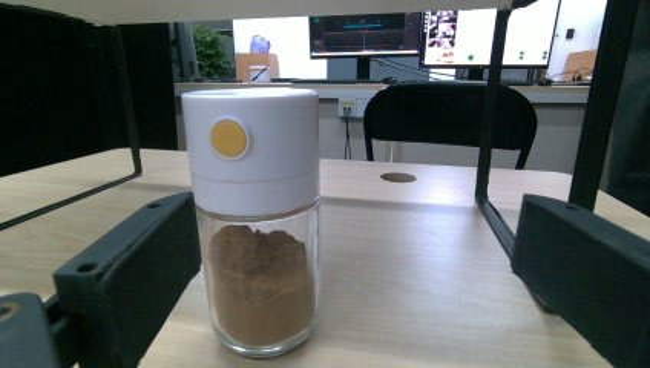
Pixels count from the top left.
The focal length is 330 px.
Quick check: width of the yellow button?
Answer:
Approx. 1.4 centimeters
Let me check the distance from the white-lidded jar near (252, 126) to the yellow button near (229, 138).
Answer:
Approx. 1.0 centimeters
